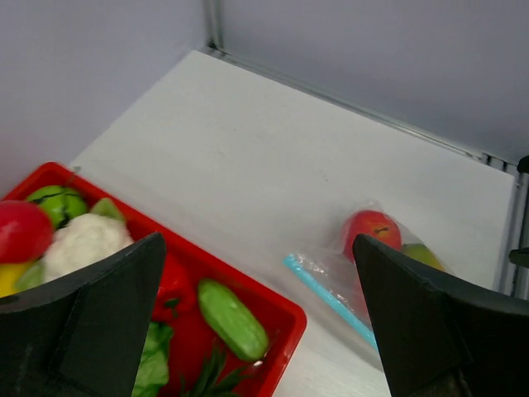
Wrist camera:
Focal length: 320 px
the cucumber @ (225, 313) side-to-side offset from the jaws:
4.9 centimeters left.
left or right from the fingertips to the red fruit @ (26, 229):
Left.
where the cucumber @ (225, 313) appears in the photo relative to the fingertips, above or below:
Below.
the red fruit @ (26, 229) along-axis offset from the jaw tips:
13.5 centimeters.
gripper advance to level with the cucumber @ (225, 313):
7.0 centimeters.
